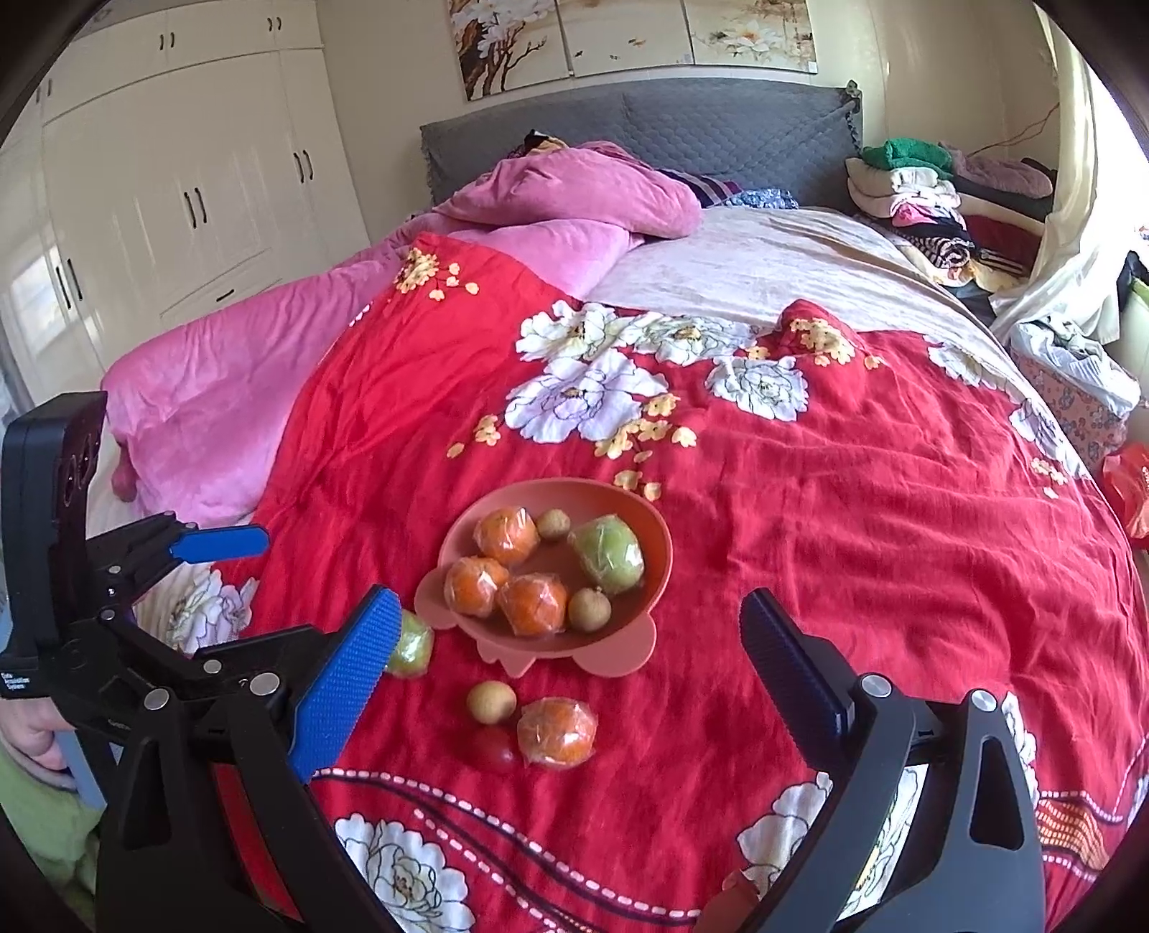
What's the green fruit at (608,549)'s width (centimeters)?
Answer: The true width of the green fruit at (608,549) is 3.5 cm.
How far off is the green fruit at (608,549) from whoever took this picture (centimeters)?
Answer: Measured from the camera, the green fruit at (608,549) is 25.4 cm away.
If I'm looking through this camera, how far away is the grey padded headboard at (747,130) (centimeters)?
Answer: The grey padded headboard at (747,130) sits 134.2 cm from the camera.
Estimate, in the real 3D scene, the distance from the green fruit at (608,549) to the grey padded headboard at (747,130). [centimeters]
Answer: Straight-line distance, the green fruit at (608,549) to the grey padded headboard at (747,130): 199.2 cm.
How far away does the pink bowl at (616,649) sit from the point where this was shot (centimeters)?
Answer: The z-distance from the camera to the pink bowl at (616,649) is 22.3 cm.
